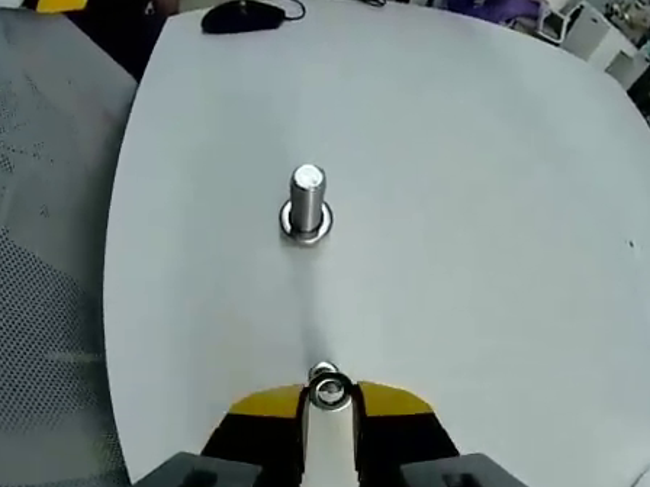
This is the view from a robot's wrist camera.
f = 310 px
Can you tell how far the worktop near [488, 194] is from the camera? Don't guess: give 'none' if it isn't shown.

Around 25.7 centimetres.

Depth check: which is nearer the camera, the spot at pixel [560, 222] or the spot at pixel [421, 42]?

The spot at pixel [560, 222].

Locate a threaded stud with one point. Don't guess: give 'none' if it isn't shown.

[305, 203]

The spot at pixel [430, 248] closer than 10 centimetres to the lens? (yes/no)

No.

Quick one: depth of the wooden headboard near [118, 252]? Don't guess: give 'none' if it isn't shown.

none

